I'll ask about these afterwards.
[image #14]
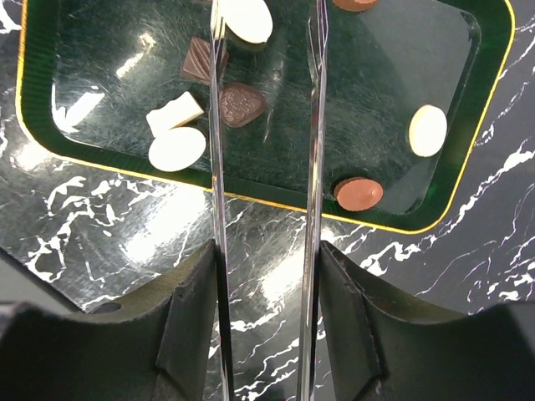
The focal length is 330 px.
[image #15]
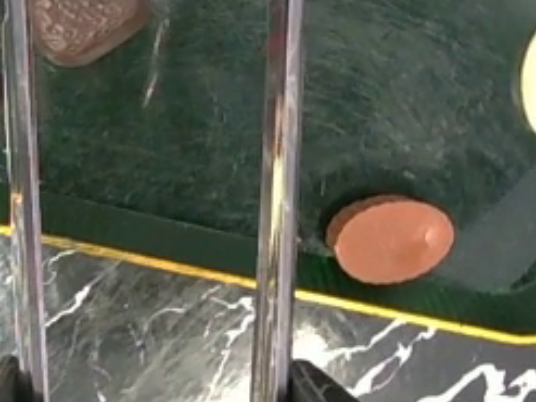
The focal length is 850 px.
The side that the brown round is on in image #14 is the right.
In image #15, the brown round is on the right.
